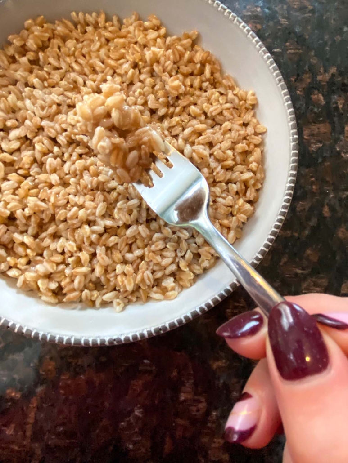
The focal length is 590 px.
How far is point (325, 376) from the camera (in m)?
0.163
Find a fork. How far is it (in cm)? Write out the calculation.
Pixel: (193, 212)
Endpoints: (154, 161), (272, 307)
Span in pixels = √((272 - 154)² + (307 - 161)²) = 188 px
Actual span ≈ 7.2 cm
Depth = focal length × actual span / span in pixels = 590 × 7.2 / 188 = 22.6 cm
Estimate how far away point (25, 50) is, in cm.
25.2
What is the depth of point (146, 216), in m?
0.235
